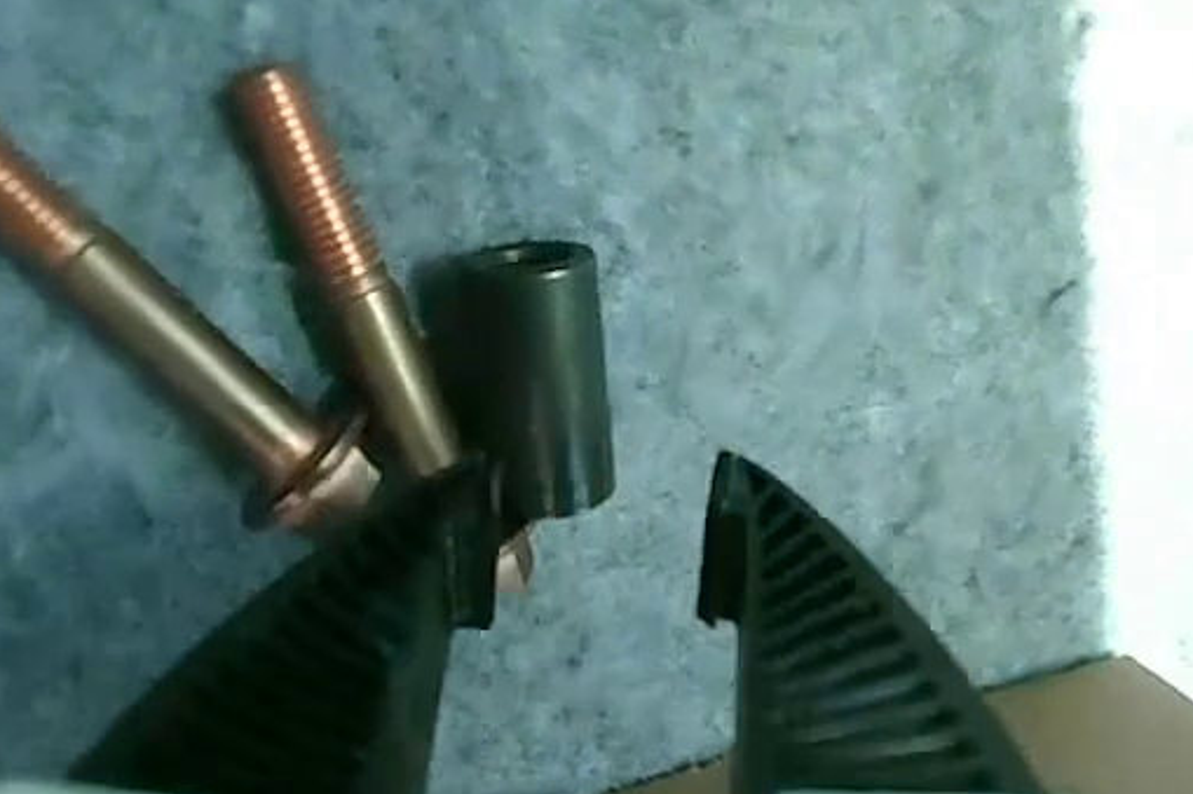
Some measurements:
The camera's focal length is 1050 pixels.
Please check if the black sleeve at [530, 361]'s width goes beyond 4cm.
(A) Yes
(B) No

B

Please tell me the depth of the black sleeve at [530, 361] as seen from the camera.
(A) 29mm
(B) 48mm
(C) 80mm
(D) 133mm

D

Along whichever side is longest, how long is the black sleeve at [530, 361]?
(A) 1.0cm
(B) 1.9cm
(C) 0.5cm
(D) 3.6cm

D

